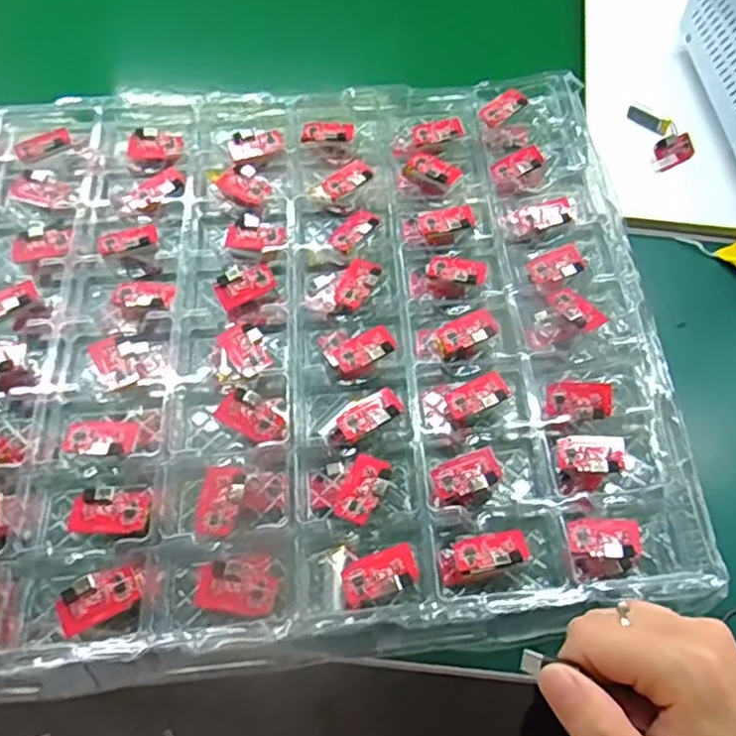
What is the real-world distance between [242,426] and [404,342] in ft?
0.347

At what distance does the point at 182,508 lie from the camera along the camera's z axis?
1.172ft

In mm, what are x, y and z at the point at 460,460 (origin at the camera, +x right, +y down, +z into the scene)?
(50, 50, 352)

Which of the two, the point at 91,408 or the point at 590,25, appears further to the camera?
the point at 590,25

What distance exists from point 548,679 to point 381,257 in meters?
0.277

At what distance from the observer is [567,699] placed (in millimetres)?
213

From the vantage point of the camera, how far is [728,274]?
1.445 feet

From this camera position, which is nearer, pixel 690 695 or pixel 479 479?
pixel 690 695

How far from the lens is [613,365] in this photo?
1.266 feet

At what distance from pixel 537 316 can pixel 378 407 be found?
0.396ft

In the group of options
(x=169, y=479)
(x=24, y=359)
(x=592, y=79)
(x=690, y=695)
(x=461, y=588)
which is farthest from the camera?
(x=592, y=79)

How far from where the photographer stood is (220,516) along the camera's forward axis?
346 mm

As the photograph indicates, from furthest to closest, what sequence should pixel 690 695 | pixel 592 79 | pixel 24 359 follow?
pixel 592 79
pixel 24 359
pixel 690 695

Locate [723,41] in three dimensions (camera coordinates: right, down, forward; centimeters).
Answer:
(26.4, -24.2, 47.0)

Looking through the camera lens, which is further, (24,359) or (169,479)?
(24,359)

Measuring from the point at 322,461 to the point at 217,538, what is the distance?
6.5 cm

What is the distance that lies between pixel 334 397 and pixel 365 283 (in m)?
0.077

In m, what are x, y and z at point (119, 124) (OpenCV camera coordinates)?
(-0.172, -0.171, 0.497)

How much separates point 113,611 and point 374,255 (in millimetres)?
244

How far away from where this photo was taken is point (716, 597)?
31.0cm

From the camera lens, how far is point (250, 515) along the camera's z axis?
0.356 m

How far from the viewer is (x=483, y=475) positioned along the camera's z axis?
34.5 centimetres

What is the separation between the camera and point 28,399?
1.301ft
